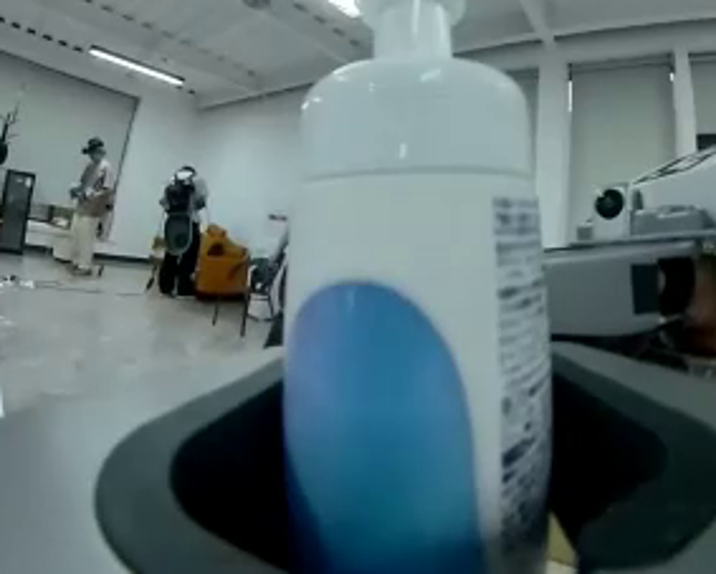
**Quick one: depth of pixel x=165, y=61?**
4.21 metres

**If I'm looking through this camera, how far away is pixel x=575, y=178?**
2.49 metres

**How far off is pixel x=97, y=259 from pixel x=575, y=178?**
6.17 metres

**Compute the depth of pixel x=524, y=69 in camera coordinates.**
2.60 metres

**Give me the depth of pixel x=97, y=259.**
5.29 metres

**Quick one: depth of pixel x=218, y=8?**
2.85 metres

